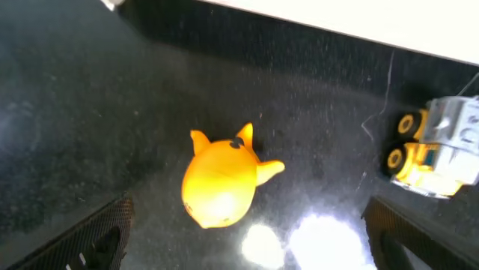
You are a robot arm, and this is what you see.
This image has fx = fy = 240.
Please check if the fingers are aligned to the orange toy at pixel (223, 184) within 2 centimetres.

no

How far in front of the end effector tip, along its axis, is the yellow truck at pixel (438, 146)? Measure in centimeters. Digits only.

14.3

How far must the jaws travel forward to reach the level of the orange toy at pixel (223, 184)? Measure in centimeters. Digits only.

7.3

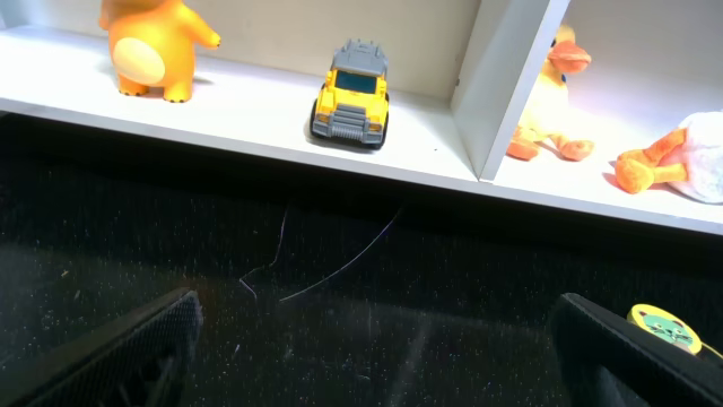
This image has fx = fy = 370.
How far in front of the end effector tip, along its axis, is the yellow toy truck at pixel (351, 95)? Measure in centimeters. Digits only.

22.2

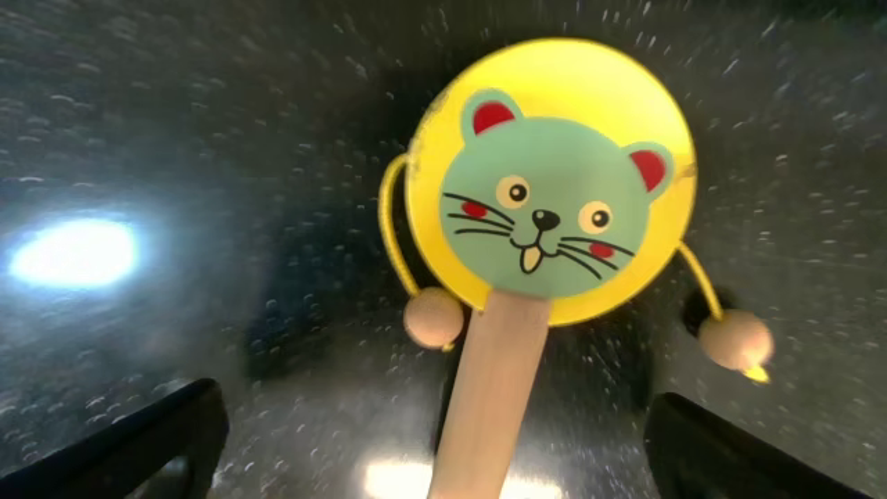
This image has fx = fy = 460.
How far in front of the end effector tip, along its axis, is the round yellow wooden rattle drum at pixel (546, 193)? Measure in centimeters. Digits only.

0.5

